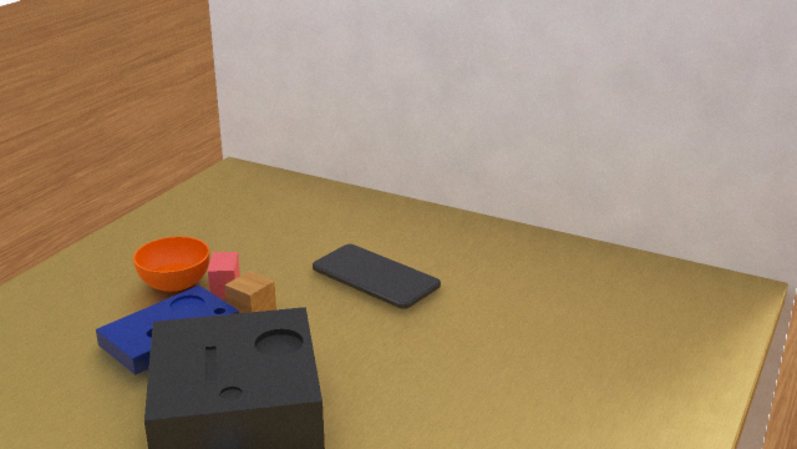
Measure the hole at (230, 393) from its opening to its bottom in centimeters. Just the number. 0.3
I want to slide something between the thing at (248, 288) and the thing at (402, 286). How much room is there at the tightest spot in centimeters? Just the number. 9.3
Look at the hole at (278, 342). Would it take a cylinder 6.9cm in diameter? No
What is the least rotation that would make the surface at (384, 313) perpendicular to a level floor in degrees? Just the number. 90
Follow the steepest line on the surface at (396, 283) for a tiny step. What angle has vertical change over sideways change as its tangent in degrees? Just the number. 0
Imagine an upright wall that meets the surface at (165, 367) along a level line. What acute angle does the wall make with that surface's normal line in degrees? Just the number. 0
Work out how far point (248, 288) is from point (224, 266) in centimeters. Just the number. 6.5
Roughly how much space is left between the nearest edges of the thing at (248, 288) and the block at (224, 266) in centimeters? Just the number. 1.6
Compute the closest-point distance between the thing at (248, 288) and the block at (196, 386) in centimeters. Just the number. 6.6
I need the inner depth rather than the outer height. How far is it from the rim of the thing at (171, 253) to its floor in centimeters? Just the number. 3.1
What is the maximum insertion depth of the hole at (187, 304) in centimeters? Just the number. 0.4
